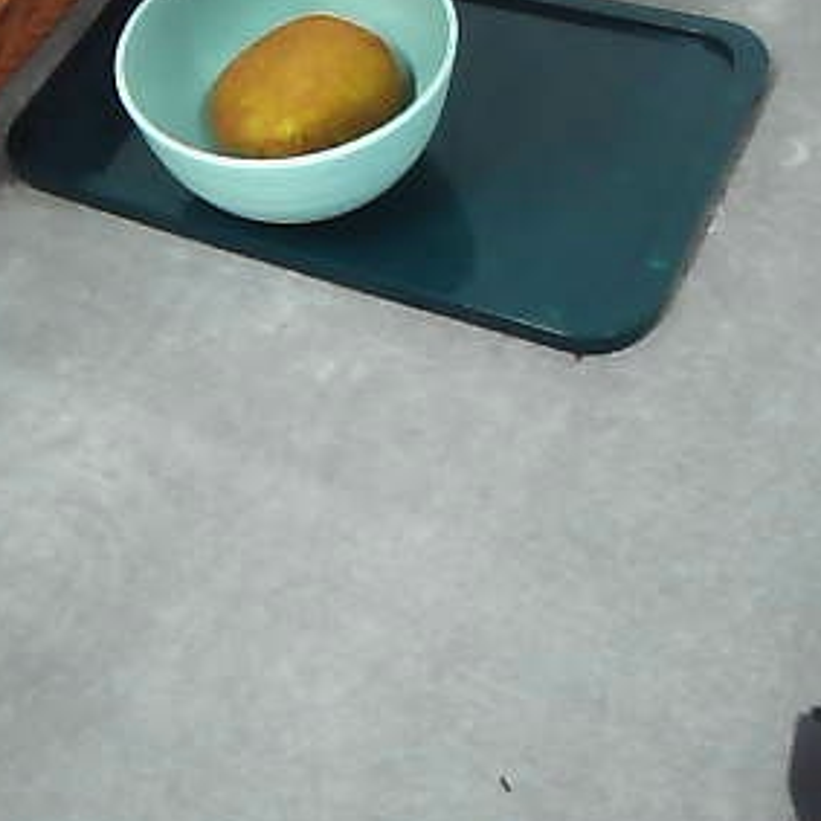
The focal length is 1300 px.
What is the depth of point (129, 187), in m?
0.50
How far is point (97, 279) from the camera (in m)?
0.49
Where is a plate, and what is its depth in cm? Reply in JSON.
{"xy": [607, 152], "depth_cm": 48.2}
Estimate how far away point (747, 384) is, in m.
0.42
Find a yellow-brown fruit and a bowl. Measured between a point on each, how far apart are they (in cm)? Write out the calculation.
Yellow-brown fruit: at (306, 88), depth ≈ 45.9 cm
Bowl: at (288, 184), depth ≈ 43.4 cm
Offset across the image ≈ 3.9 cm
Depth offset = 45.9 - 43.4 = 2.5 cm
Straight-line distance = √(offset across the image² + depth offset²) = √(3.9² + 2.5²) = 4.6 cm
